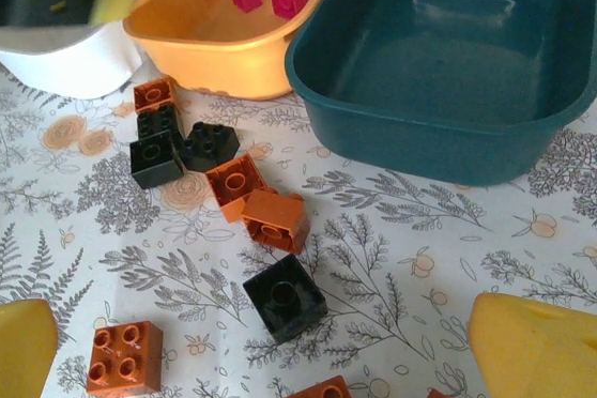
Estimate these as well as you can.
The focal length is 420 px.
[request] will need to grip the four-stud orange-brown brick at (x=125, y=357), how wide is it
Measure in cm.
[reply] 3.6 centimetres
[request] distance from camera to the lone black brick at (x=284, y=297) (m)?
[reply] 0.213 metres
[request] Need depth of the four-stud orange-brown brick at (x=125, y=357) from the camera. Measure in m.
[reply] 0.211 metres
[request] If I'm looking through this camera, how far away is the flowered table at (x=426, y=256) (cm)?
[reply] 23.0 centimetres
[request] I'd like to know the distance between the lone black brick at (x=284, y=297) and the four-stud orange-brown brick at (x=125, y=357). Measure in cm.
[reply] 8.6 centimetres
